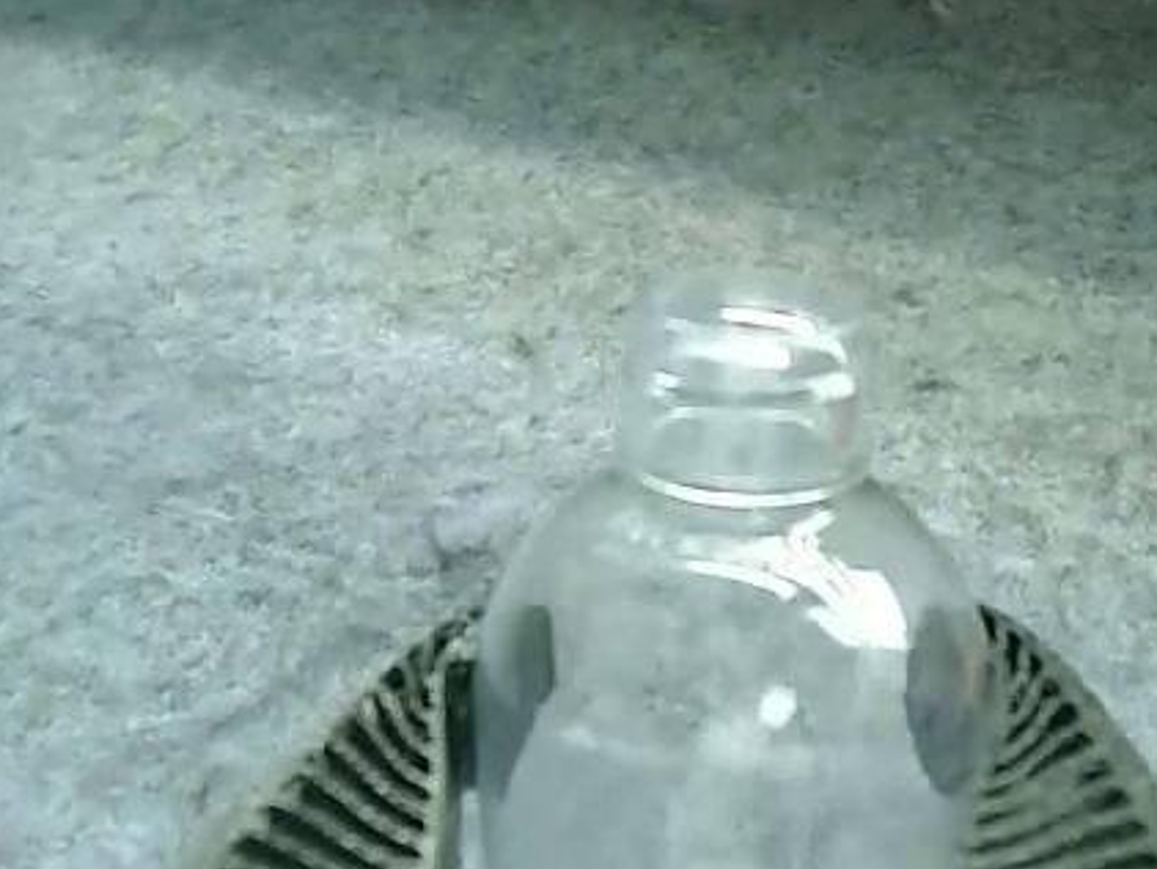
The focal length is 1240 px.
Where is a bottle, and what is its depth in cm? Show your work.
Position in the image: (732, 661)
Edge pixels: (476, 659), (982, 659)
Size in the image = 982 - 476 = 506 px
Real size: about 4.3 cm
Distance = focal length * real size / size in the image = 1240 * 4.3 / 506 = 10.5 cm
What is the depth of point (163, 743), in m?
0.227
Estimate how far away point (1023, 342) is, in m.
0.283
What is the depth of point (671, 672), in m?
0.096
